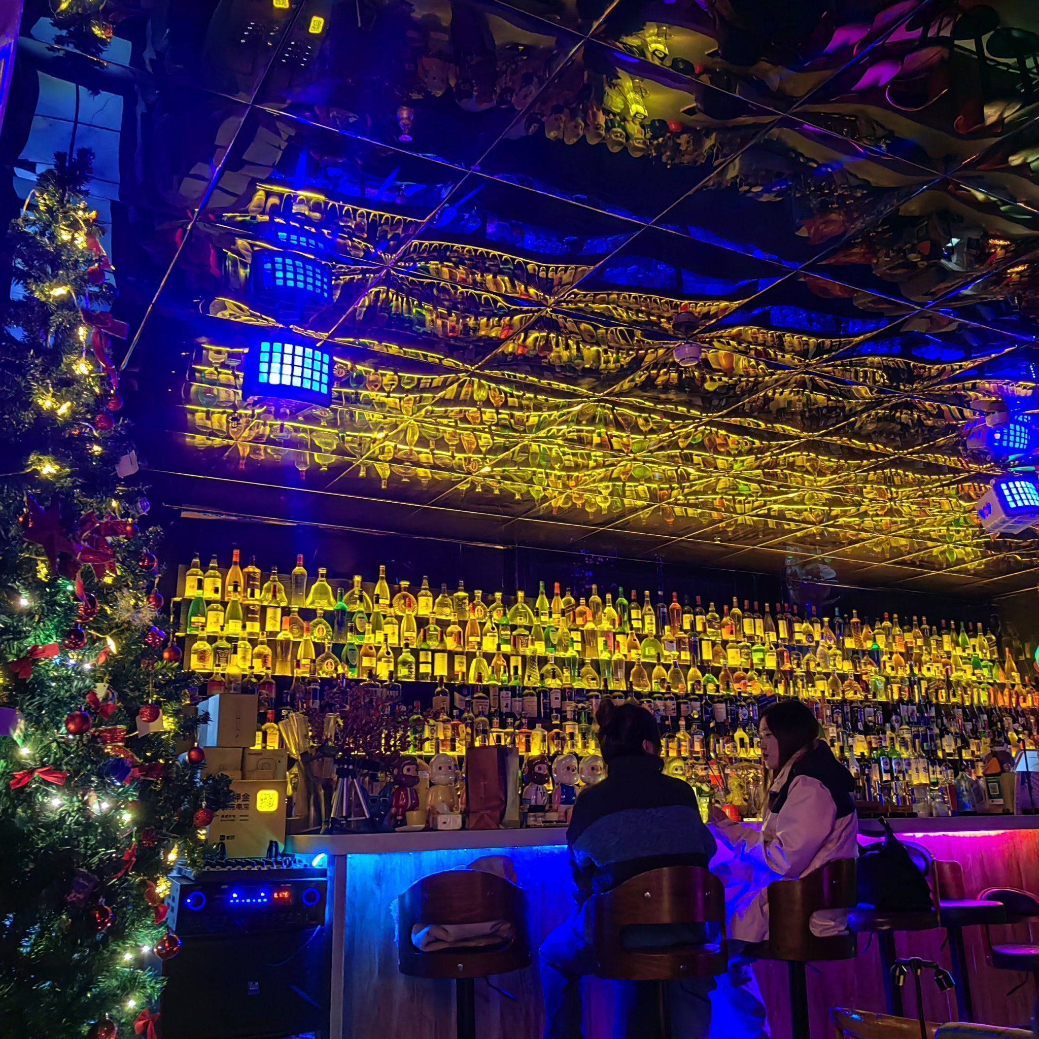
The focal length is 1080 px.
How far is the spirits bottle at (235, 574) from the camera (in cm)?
594.5
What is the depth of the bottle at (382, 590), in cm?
632.2
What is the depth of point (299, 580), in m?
6.083
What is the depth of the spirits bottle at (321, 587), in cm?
612.7
